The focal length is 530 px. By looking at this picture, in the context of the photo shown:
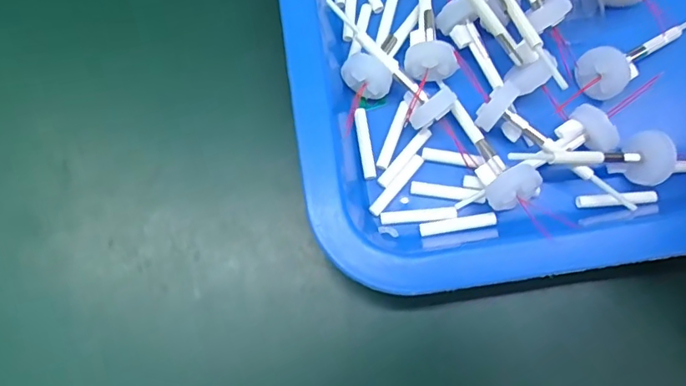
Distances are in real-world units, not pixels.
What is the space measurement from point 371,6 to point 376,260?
0.12 metres

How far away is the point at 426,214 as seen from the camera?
214mm

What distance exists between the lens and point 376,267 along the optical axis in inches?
7.23

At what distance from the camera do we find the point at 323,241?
18.5cm

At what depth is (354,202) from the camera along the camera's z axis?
215 mm

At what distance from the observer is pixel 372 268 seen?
184 millimetres

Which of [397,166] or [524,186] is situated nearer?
[524,186]

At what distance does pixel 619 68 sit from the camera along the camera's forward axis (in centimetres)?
21.1

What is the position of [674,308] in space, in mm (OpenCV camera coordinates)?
(132, 46, 212)

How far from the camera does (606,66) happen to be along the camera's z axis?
0.21m

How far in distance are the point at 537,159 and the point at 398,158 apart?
5.4 cm

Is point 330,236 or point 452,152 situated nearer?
point 330,236

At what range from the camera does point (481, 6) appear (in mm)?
206

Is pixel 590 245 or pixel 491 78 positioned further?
pixel 491 78

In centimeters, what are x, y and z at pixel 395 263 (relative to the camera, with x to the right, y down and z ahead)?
(1.8, 2.4, 18.4)

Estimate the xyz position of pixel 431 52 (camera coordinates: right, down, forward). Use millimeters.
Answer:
(35, -56, 212)

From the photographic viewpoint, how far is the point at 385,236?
0.21 m

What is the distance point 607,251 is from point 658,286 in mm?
50

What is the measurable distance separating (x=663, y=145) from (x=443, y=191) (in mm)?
83

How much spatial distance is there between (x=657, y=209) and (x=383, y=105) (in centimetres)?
11.6

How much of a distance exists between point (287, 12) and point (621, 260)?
152 mm
